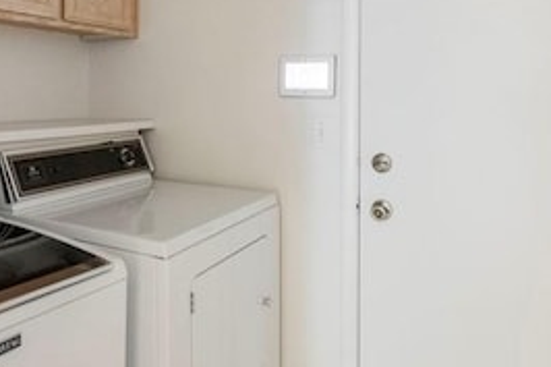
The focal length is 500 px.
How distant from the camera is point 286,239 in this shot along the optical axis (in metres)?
1.96

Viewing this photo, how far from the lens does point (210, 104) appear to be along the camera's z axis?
2.00 meters

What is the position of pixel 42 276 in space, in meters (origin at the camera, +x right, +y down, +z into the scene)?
(-0.52, 0.20, 1.06)

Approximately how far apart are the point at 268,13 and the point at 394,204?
80 cm

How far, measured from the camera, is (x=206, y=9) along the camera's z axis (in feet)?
6.33

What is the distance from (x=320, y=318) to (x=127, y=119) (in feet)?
3.65

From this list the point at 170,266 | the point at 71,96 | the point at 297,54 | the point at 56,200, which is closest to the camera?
the point at 170,266

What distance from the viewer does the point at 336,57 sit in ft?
5.82

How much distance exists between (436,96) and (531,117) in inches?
9.8

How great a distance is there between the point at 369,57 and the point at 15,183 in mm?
1218

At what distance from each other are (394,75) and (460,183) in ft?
1.26

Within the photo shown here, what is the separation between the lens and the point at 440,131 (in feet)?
5.56

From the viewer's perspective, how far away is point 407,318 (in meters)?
1.84

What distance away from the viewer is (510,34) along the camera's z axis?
1.57 m

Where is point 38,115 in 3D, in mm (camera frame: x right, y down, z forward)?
(-1051, -299, 2011)

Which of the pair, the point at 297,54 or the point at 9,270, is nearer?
the point at 9,270

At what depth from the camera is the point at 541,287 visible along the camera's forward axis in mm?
1677

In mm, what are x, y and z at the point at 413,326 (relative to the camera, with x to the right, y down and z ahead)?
(401, 428, 1833)

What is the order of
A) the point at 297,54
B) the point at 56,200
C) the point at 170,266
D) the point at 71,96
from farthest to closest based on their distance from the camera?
the point at 71,96 → the point at 297,54 → the point at 56,200 → the point at 170,266

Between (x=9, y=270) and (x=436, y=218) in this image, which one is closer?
(x=9, y=270)

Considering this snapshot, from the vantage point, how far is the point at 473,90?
1635 mm

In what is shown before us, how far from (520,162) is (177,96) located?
1220 millimetres

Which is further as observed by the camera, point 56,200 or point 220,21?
point 220,21
